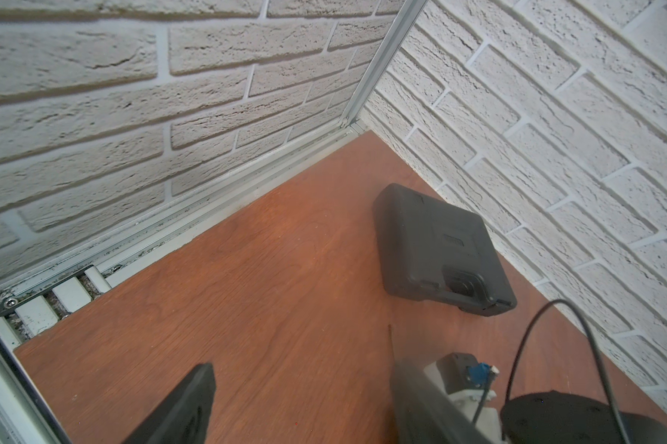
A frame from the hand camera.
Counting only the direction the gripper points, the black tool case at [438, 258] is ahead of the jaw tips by 27.4cm.
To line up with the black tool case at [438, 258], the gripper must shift right.
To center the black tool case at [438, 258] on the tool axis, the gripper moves 21.3cm to the right and 13.9cm down.
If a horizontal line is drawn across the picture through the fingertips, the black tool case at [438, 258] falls above it.
